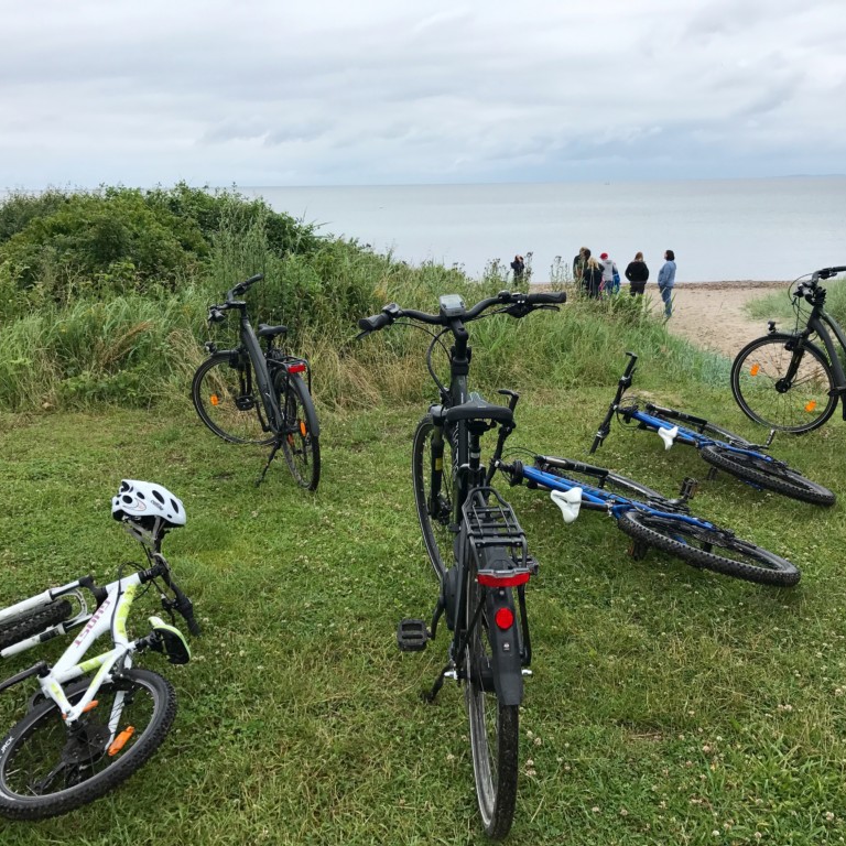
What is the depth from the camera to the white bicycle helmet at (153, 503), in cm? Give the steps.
Edge pixels: (111, 500), (186, 515)
True size across the line of sight: about 32.4 cm
Size in pixels = sqrt((186 - 111)^2 + (515 - 500)^2) = 76 px
Focal length: about 720 px
Depth = focal length * true size / size in pixels = 720 * 32.4 / 76 = 306.9 cm
